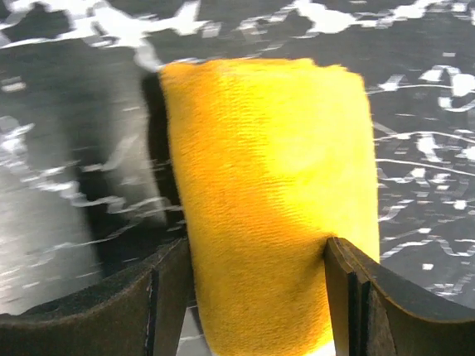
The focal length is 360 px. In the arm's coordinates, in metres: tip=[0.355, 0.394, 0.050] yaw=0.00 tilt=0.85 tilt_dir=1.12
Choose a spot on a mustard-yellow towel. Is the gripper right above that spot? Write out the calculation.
Mustard-yellow towel: at (272, 136)
Going straight down, the gripper lands at: (259, 243)
Error right in the picture ≈ -0.003 m
Error up in the picture ≈ 0.043 m
Picture right, in the arm's axes = (cos(yaw), sin(yaw)) = (cos(0.00), sin(0.00)) = (1.000, 0.000)
Picture up, in the arm's axes = (-sin(yaw), cos(yaw)) = (0.000, 1.000)
Move = error right × picture right + error up × picture up = -0.003 × (1.000, 0.000) + 0.043 × (0.000, 1.000) = (-0.003, 0.043) m
Target = tip + move = (0.355, 0.394) + (-0.003, 0.043) = (0.352, 0.437) m
Length of the move = √((-0.003)² + 0.043²) = 0.043 m
Lined up (within 0.02 m)? 0.043 ≥ 0.02, so no
